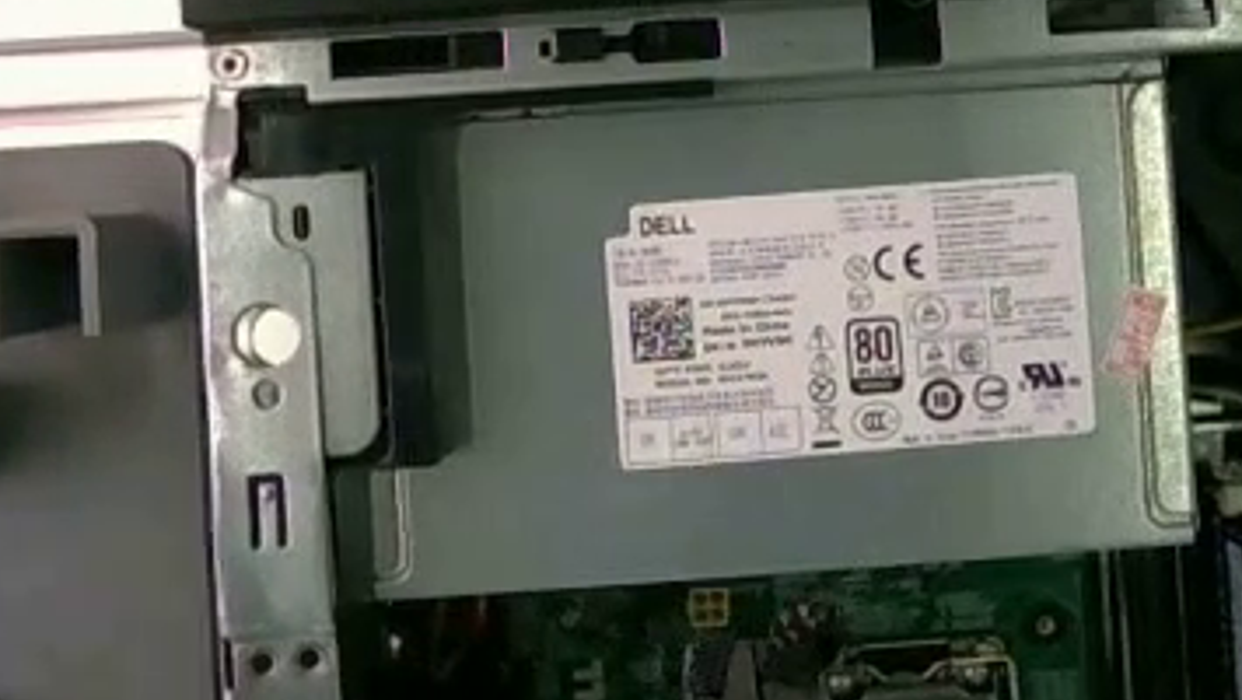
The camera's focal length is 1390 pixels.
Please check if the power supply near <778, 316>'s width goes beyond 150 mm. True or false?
False.
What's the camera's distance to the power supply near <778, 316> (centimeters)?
Looks like 22.3 cm.
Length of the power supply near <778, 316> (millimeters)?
About 125 mm.
